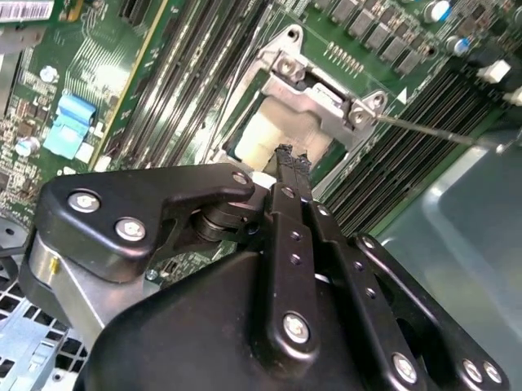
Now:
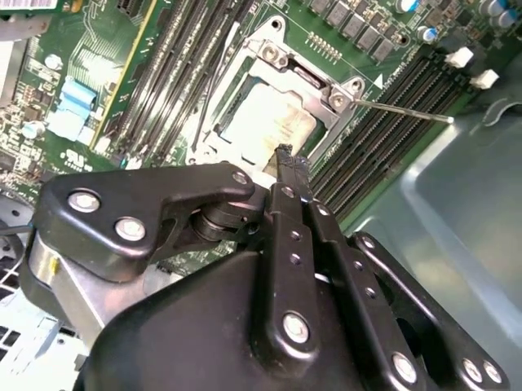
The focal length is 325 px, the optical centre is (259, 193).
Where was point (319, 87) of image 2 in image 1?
[338, 102]
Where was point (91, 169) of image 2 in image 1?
hidden
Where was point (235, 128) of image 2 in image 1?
[245, 144]
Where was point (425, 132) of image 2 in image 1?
[451, 150]
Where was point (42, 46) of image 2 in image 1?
[36, 57]
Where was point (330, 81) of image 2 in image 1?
[350, 96]
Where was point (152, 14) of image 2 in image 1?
[159, 23]
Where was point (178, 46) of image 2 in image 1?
[185, 57]
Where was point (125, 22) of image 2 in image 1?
[127, 32]
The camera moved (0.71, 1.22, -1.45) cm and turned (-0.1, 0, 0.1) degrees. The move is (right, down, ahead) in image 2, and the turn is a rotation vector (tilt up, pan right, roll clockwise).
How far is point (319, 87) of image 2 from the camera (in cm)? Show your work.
Match in image 1: (338, 102)
Lens distortion: small
With the camera's turn undone = (338, 102) rotated by (0.1, 0, -0.1) degrees = (338, 101)
Shift in x = 338 - 319 = 19 px
Pixels from centre = 338 - 259 = 79 px
Depth = (focal length × move right - pixels from centre × move ahead) / shift = (325 × 0.71 - 79 × (-1.45)) / 19 = (230.75 - (-114.55)) / 19 = 345.3 / 19 = 18.2 cm
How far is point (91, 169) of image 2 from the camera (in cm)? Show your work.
Match in image 1: hidden, so can't triangulate
Depth by eye ≈ 21.1 cm
